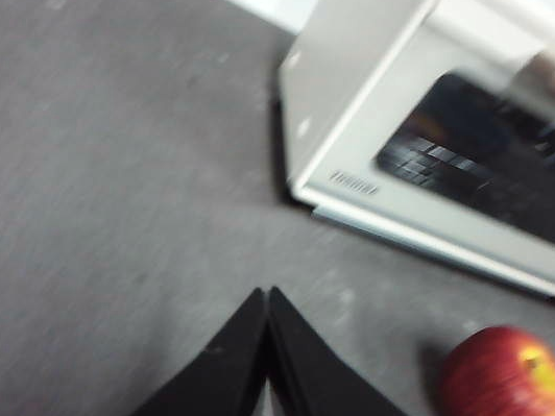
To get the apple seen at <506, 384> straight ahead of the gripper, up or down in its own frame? Down.
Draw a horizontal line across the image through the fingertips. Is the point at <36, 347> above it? No.
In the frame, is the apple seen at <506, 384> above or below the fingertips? Below.
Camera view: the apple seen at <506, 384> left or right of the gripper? Right.
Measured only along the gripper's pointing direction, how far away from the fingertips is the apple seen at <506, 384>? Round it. 5 inches.
